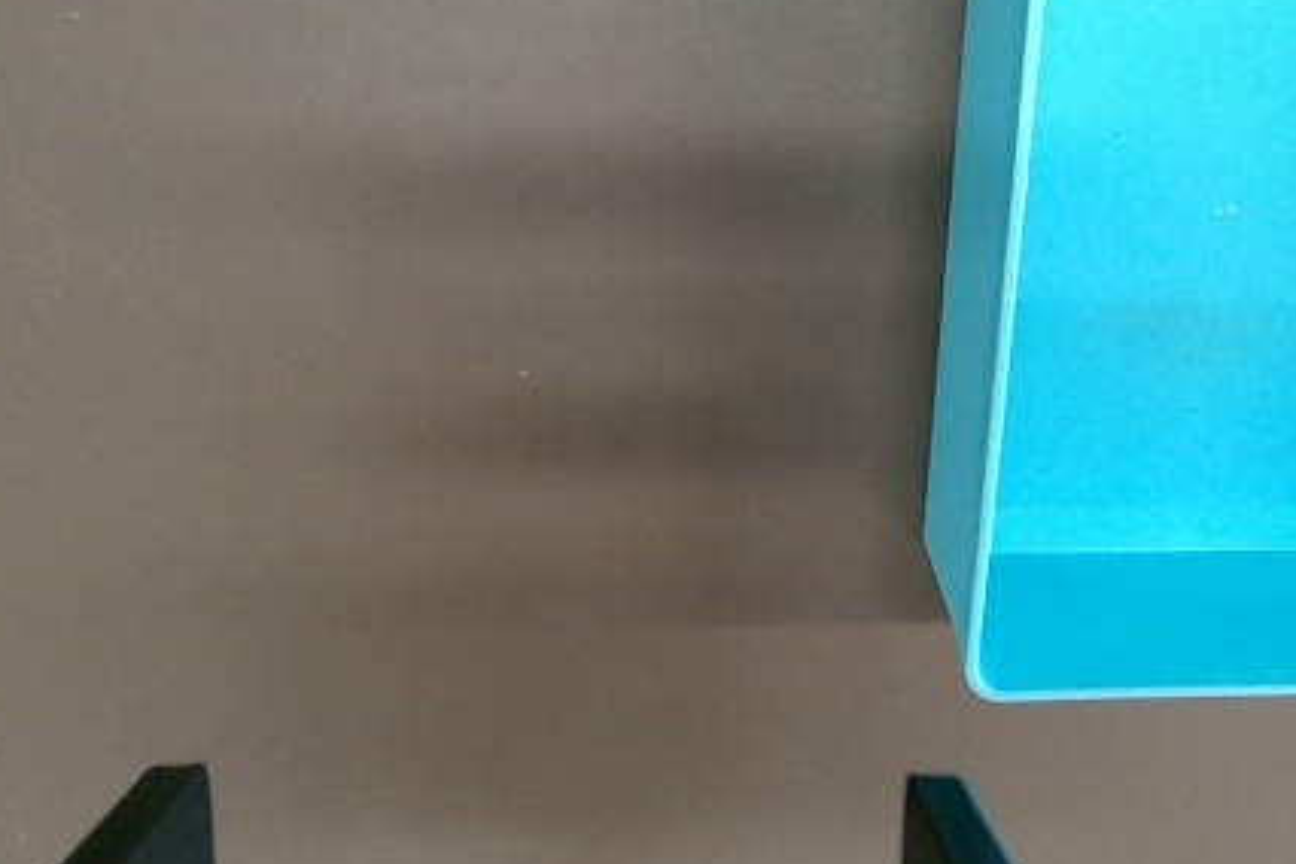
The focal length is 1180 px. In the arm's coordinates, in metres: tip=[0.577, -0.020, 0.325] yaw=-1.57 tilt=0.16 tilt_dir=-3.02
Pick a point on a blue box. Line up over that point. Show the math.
Blue box: at (1270, 439)
Going straight down, the gripper lands at: (595, 303)
Error right in the image ≈ 0.291 m
Error up in the image ≈ -0.065 m
Image right, in the arm's axes = (cos(yaw), sin(yaw)) = (cos(-1.57), sin(-1.57)) = (0.001, -1.000)
Image up, in the arm's axes = (-sin(yaw), cos(yaw)) = (1.000, 0.001)
Move = error right × image right + error up × image up = 0.291 × (0.001, -1.000) + (-0.065) × (1.000, 0.001) = (-0.065, -0.291) m
Target = tip + move = (0.577, -0.020) + (-0.065, -0.291) = (0.512, -0.311) m
Length of the move = √((-0.065)² + (-0.291)²) = 0.298 m
Lined up before the move (within 0.02 m)? 0.298 ≥ 0.02, so no
